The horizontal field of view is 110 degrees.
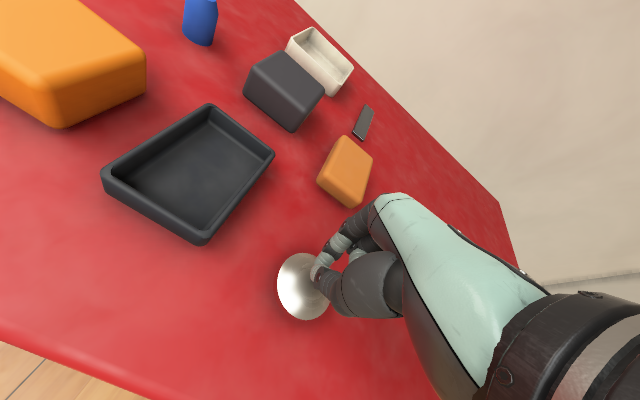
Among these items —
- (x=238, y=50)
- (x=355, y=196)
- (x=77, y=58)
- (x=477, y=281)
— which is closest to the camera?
(x=477, y=281)

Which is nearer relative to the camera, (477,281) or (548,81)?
(477,281)

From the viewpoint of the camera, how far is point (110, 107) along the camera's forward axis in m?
0.206

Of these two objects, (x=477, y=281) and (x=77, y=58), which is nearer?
(x=477, y=281)

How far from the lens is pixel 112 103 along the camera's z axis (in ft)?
0.669

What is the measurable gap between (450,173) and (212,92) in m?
0.612

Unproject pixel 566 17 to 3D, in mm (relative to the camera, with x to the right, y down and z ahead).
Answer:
(599, -443, 550)

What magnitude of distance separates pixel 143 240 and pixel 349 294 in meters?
0.171

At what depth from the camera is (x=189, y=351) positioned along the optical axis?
0.545ft

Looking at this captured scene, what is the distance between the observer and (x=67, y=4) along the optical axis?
0.589 ft

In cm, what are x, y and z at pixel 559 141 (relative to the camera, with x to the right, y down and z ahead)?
(77.3, -18.9, 73.1)

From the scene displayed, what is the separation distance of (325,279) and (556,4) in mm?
860

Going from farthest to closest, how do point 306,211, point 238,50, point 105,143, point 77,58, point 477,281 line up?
point 238,50 → point 306,211 → point 105,143 → point 77,58 → point 477,281

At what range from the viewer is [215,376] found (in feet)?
0.551

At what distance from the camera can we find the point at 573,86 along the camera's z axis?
0.631 meters

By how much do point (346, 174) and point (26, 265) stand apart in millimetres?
291

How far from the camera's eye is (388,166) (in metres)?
0.455

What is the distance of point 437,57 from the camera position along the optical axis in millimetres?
682

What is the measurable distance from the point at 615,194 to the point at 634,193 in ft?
0.140

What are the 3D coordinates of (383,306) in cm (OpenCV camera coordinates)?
(2.6, 4.4, 9.3)

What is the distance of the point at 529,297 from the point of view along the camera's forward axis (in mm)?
63

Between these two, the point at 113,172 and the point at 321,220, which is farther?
the point at 321,220

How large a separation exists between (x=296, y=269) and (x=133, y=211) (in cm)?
14.3
